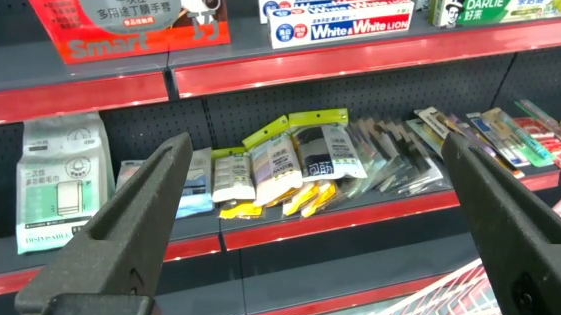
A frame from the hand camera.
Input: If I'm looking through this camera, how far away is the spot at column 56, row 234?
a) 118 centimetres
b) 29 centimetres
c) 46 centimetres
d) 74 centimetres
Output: d) 74 centimetres
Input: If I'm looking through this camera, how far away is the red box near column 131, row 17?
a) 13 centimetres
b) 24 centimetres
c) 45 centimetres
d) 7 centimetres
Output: c) 45 centimetres
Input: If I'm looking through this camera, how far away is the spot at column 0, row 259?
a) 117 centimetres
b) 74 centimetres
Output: b) 74 centimetres
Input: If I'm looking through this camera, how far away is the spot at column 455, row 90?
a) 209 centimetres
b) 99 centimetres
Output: b) 99 centimetres
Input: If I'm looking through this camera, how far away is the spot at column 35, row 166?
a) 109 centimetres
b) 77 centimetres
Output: b) 77 centimetres
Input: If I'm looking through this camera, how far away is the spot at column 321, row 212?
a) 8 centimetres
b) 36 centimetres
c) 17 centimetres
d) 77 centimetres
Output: d) 77 centimetres
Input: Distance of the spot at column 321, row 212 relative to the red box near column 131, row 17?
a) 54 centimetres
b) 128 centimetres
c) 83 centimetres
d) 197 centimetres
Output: a) 54 centimetres
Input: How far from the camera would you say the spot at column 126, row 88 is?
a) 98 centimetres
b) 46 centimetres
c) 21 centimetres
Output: b) 46 centimetres
